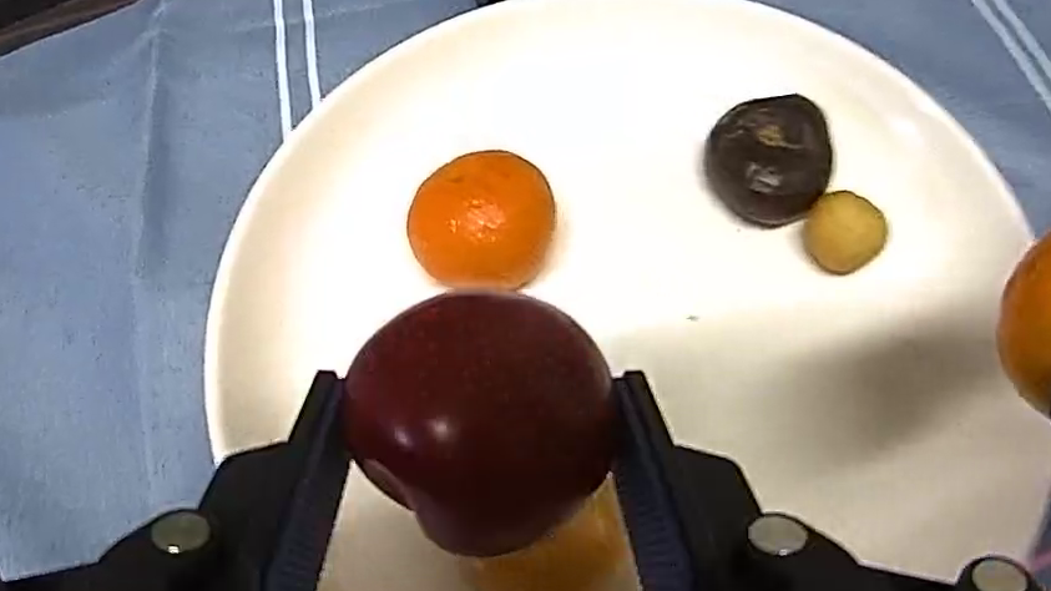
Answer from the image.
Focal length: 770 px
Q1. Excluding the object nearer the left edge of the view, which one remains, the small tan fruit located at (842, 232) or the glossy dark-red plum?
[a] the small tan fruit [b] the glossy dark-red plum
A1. [a] the small tan fruit

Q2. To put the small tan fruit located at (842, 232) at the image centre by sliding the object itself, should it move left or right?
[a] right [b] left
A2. [b] left

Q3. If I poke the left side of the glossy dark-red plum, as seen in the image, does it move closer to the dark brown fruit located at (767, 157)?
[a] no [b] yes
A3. [b] yes

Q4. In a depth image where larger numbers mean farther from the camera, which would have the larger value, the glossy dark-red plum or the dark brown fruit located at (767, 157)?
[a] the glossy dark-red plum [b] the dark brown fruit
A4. [b] the dark brown fruit

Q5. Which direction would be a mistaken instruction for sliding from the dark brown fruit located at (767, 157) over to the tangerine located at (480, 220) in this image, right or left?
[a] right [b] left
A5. [a] right

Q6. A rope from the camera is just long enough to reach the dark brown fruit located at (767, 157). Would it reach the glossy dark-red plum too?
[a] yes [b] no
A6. [a] yes

